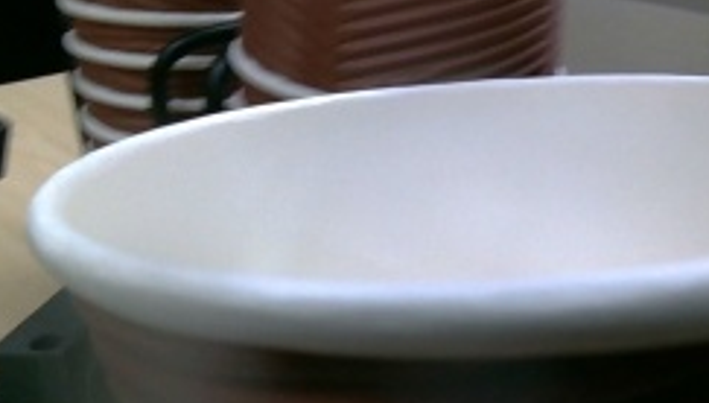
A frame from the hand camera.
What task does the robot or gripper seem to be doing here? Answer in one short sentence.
It seems to be handling or stacking paper cups.
Need depth of the spot at pixel (477, 162) from the camera. In centimeters, please. Roughly is fine. Tell me briefly.
Looks like 12 cm.
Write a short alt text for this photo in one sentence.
A close-up of a white-rimmed paper cup with brown ribbed cups behind it.
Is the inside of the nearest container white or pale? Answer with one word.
Yes
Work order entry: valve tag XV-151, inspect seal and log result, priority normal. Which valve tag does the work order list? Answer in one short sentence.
The work order lists valve tag XV-151.
